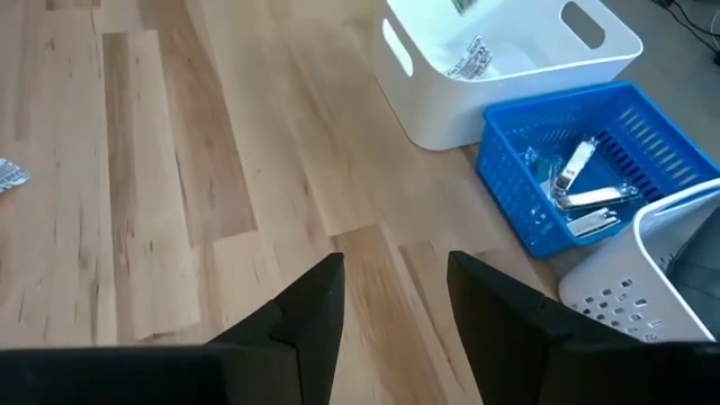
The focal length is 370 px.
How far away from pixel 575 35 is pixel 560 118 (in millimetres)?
105

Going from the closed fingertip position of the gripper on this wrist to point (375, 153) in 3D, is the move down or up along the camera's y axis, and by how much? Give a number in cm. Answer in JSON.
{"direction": "up", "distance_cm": 5.8}

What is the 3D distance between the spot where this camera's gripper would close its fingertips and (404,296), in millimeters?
137

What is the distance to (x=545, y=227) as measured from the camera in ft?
0.775

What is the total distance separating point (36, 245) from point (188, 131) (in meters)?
0.120

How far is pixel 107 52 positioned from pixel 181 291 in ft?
0.772

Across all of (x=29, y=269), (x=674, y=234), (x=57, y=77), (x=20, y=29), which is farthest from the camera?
(x=20, y=29)

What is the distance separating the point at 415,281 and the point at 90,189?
0.750 ft

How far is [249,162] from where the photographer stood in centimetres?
27.4

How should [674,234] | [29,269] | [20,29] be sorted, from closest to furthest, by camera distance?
[29,269] → [674,234] → [20,29]

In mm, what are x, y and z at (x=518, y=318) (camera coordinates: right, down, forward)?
(28, 21, 67)

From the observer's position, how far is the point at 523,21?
1.242 ft

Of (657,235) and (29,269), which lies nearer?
(29,269)

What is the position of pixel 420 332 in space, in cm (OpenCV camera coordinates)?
(3.3, 8.1, 22.7)

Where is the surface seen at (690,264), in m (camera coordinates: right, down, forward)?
(0.202, 0.039, 0.225)

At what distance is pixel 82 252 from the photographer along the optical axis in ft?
0.727

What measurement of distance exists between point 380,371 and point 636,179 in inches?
10.44

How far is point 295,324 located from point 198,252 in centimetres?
19.5

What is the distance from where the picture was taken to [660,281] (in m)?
0.171

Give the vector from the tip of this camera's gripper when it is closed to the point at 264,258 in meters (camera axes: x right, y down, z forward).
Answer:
(-0.078, 0.018, 0.128)

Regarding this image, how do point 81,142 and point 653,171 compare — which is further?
point 653,171

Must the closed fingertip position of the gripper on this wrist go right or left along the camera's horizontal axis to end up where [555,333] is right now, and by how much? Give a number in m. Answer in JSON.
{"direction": "right", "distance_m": 0.021}

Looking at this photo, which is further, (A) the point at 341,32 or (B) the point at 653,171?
(A) the point at 341,32

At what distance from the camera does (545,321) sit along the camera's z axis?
0.064 metres

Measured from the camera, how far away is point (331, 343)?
0.272ft

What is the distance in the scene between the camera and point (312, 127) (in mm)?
302

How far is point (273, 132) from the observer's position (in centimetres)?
29.3
